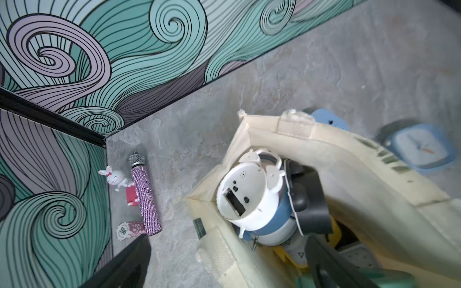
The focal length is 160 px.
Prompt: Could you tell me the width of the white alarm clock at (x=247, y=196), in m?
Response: Around 0.108 meters

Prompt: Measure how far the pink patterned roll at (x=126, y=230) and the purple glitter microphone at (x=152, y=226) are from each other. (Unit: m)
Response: Around 0.060 meters

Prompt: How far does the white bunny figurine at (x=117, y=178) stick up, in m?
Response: Around 0.085 meters

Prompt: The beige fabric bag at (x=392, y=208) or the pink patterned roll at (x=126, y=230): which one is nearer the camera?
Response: The beige fabric bag

